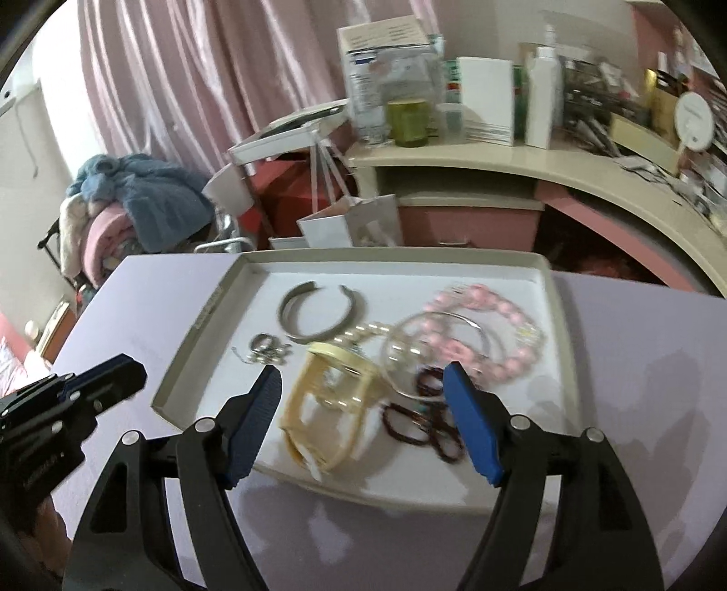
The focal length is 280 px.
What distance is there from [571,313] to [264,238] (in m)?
0.68

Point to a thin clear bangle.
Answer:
(436, 346)

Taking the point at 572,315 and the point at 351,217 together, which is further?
the point at 351,217

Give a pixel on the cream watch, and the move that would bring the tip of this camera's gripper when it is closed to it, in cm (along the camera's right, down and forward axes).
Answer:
(330, 400), offset (-2.3, 3.3, 4.8)

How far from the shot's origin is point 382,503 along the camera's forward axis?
0.11m

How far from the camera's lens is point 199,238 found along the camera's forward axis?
986mm

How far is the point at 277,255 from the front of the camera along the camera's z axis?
273 millimetres

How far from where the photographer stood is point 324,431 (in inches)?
6.61

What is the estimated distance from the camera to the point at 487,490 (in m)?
0.12

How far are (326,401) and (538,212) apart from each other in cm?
55.6

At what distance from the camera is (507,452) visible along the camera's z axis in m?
0.06

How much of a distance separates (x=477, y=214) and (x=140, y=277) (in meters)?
0.66

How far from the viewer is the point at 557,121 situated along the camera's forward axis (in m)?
0.48

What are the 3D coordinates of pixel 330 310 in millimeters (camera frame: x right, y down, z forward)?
(-28, 13, 238)

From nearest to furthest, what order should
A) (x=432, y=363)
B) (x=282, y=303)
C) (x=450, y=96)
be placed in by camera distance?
(x=432, y=363), (x=282, y=303), (x=450, y=96)

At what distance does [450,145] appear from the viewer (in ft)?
1.58

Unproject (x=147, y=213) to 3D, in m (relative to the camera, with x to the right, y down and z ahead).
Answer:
(-0.720, -0.276, 0.706)

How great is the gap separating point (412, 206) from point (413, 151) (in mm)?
117

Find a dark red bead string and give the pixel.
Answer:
(423,418)

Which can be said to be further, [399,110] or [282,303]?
[399,110]
